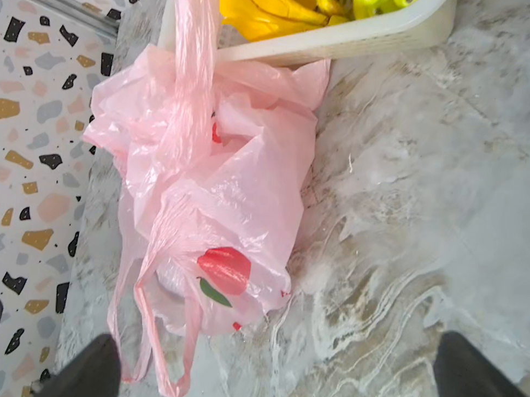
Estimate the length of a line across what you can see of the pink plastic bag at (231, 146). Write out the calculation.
Physical size ≈ 23.8 cm
Edges: (91, 121), (311, 161)
Apparent size = √((311 - 91)² + (161 - 121)²) = 224 px
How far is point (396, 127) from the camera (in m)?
0.327
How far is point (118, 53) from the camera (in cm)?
80.4
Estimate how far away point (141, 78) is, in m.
0.341
